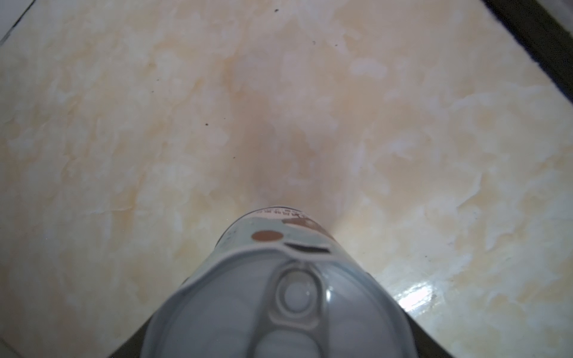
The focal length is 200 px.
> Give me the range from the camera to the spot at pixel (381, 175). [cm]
Close to 14.4 cm.
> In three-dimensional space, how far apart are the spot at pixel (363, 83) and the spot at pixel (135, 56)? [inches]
It comes to 8.6 in.
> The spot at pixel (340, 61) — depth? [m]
Looks like 0.153 m.
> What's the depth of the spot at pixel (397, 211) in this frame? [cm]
14.1 cm or so.
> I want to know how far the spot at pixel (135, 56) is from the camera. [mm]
Roughly 202 mm.
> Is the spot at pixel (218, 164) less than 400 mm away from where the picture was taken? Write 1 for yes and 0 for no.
1
